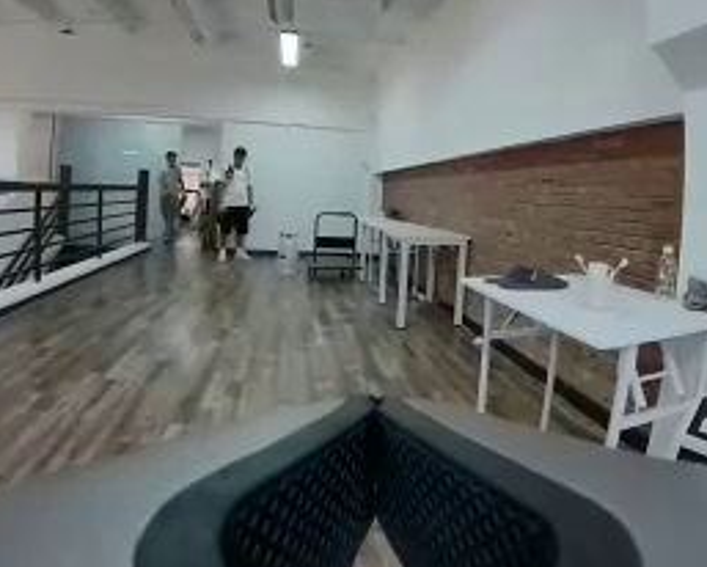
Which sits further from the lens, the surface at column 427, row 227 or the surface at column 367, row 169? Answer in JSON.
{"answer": "surface at column 367, row 169"}
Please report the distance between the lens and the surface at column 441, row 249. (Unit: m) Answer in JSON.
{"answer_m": 3.94}
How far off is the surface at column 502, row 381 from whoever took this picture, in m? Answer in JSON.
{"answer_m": 2.40}
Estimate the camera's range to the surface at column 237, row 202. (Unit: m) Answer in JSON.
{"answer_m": 5.53}
